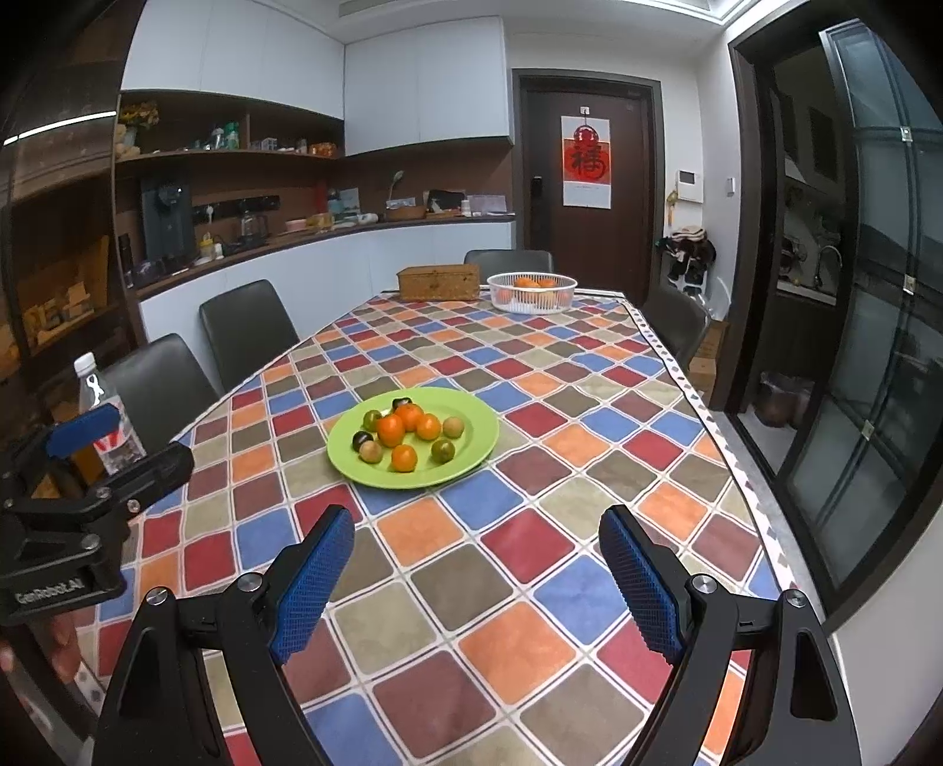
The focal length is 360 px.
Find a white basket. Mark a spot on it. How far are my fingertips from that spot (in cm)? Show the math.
Where the fingertips would meet: at (480, 506), depth: about 12.9 cm
White basket: at (512, 299), depth: about 93.2 cm
Forward = object depth - fingertip depth = 93.2 - 12.9 = 80.3 cm
Right of the fingertips: about 9.2 cm
Down from the fingertips: about -32.0 cm
Distance = sqrt(forward^2 + right^2 + down^2) = sqrt(80.3^2 + 9.2^2 + (-32.0)^2) = 86.9 cm
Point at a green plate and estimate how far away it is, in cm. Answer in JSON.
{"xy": [447, 402], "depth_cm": 52.3}
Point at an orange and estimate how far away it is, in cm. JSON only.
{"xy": [404, 458], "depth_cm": 39.5}
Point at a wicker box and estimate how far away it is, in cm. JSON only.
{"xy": [420, 283], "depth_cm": 108.4}
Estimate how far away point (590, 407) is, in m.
0.527
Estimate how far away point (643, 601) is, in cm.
8.0
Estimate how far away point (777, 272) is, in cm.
132.4
